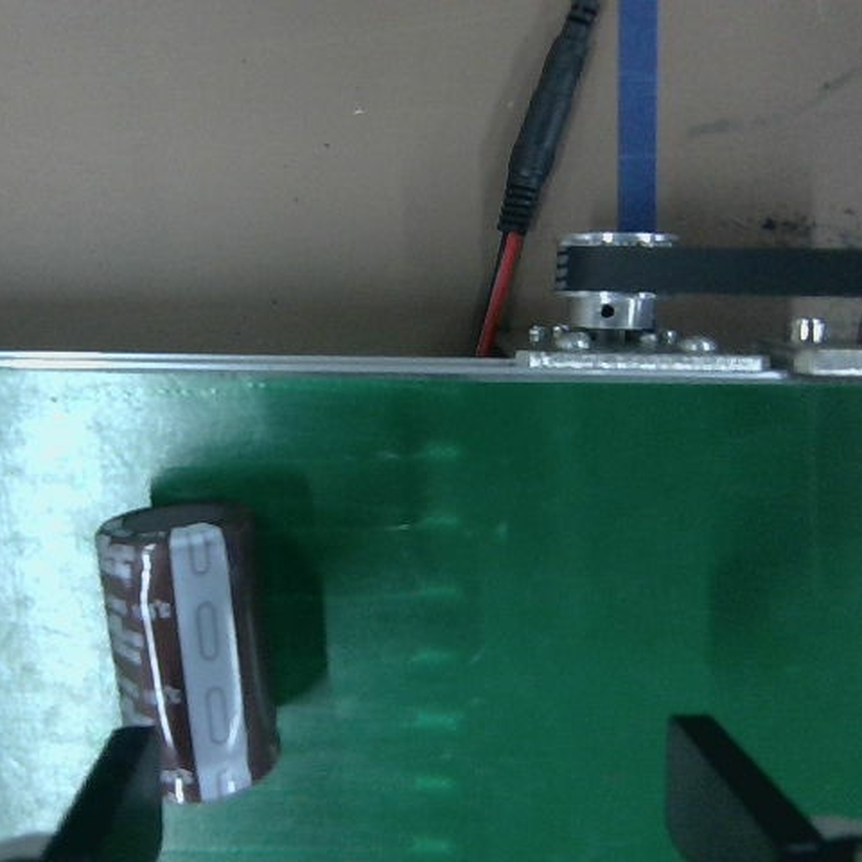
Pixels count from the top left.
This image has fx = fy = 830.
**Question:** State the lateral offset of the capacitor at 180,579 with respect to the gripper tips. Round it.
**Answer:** left by 0.04 m

